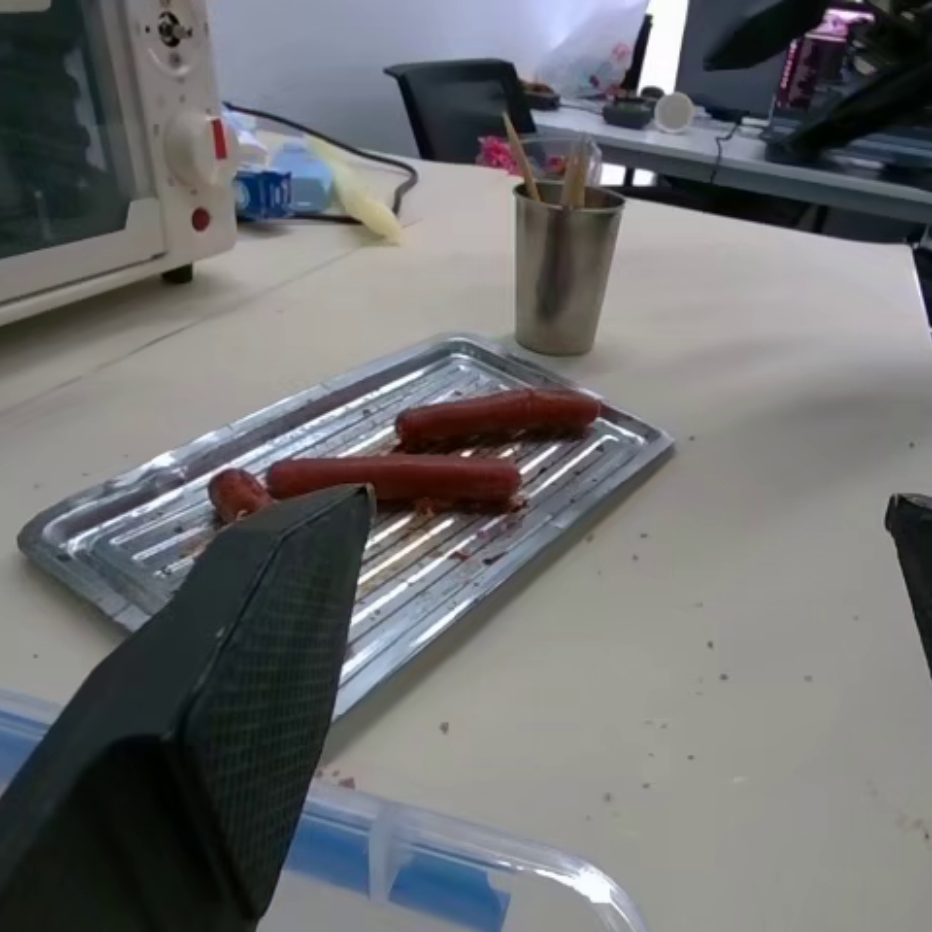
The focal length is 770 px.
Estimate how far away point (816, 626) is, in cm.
25.6
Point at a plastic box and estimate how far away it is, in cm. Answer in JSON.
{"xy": [381, 865], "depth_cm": 15.3}
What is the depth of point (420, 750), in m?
0.194
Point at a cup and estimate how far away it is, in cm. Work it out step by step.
Pixel: (564, 243)
Edge pixels: (569, 208), (569, 354)
Span in the image = 354 - 208 = 146 px
Real span ~ 8.0 cm
Depth = focal length * real span / span in the image = 770 * 8.0 / 146 = 42.2 cm
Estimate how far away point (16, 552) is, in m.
0.239
